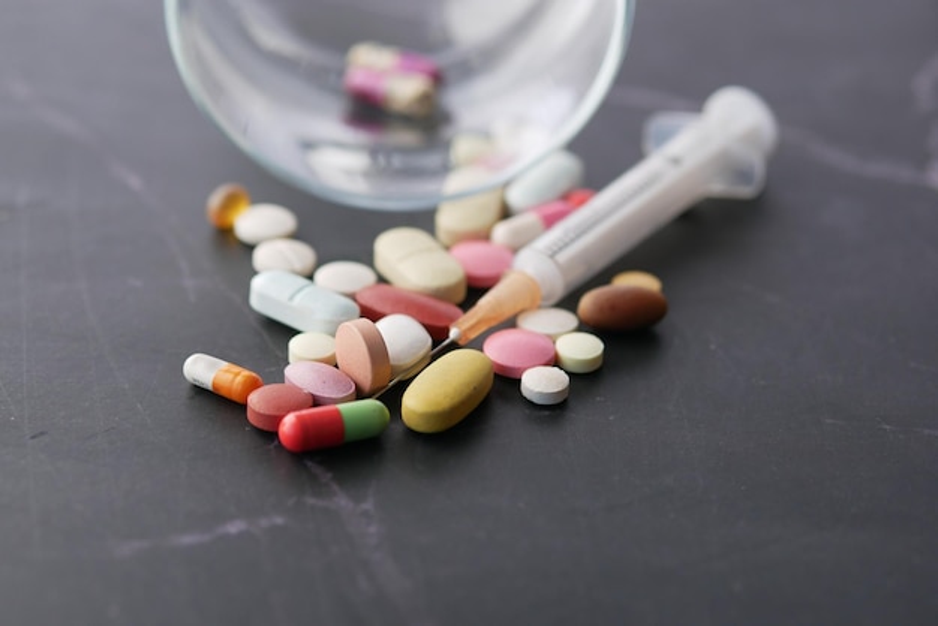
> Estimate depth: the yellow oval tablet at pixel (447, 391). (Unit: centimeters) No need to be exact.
35 centimeters.
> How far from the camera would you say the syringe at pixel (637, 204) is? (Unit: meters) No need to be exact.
0.40 meters.
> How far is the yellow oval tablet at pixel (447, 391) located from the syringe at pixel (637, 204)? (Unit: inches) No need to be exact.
3 inches.
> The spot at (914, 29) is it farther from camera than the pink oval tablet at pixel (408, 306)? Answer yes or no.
Yes.
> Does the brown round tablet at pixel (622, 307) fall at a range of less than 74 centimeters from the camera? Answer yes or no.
Yes.
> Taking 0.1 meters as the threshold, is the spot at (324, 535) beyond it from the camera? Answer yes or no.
Yes.
